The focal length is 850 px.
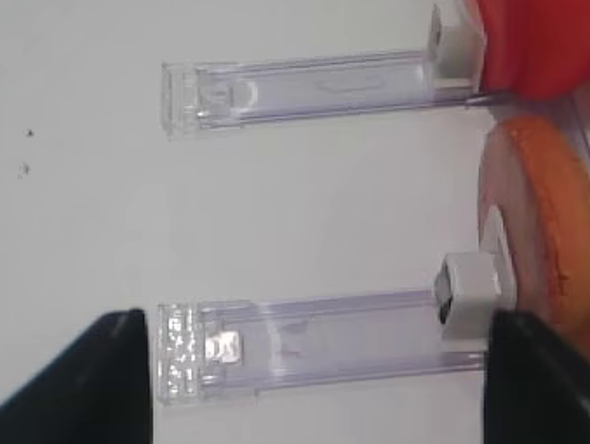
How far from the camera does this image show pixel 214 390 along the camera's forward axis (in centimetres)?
31.8

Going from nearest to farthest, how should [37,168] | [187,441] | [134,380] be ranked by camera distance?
[134,380] → [187,441] → [37,168]

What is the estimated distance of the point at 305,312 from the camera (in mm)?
328

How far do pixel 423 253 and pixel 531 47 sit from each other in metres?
0.09

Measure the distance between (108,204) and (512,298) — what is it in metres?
0.17

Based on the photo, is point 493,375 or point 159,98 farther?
point 159,98

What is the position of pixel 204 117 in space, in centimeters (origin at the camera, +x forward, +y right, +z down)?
(37.7, -4.0, -4.6)

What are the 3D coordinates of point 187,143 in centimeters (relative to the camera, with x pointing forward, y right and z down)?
(37.0, -4.7, -3.4)

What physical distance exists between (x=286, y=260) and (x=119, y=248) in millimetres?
69

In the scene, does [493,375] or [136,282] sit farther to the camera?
[136,282]

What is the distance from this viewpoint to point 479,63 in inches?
13.30

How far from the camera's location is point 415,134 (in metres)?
0.36

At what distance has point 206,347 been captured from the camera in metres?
0.33

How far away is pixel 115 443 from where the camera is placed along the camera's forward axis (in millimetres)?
101

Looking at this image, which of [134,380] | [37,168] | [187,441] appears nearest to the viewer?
[134,380]

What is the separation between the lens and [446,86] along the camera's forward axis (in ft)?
1.18

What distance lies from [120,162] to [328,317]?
4.57 inches

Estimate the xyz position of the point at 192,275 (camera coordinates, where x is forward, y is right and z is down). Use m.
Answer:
(0.340, -0.040, 0.021)

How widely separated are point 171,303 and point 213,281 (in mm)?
18

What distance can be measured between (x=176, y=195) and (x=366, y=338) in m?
0.10

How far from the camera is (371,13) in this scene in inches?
15.73

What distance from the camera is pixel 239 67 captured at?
0.39 meters
